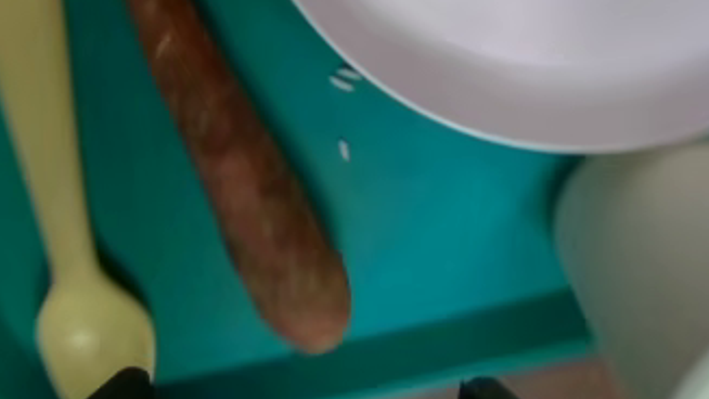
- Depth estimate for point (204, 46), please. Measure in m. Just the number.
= 0.161
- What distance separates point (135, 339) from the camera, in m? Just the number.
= 0.204
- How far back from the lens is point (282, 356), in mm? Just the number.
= 228
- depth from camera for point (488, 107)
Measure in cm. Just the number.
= 17.4
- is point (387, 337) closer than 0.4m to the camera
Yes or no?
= Yes.
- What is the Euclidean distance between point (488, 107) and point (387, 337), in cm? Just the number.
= 8.8
